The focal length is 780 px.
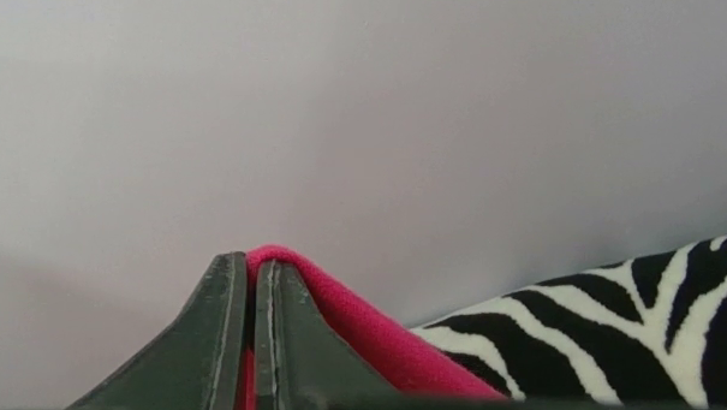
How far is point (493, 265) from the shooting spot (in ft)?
2.572

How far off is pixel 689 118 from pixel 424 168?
0.218 metres

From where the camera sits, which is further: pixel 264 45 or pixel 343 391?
pixel 264 45

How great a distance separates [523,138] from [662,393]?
0.228 meters

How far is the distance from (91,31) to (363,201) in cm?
29.3

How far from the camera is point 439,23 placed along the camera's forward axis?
63.0 centimetres

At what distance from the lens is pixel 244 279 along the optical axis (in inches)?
4.93

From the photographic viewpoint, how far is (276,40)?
0.640 m

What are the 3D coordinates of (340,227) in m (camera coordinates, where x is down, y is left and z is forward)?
(0.022, 0.025, 0.764)

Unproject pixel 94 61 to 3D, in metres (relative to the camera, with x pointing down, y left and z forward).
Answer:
(-0.126, 0.238, 0.655)

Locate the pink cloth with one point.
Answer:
(356, 332)

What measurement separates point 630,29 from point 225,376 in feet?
1.989

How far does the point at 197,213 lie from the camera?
0.758 m

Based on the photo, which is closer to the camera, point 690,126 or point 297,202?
point 690,126

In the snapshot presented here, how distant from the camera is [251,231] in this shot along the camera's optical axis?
2.526ft

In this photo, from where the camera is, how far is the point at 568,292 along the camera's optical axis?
72.8 cm

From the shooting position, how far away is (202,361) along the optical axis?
0.090m

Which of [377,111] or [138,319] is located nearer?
[377,111]
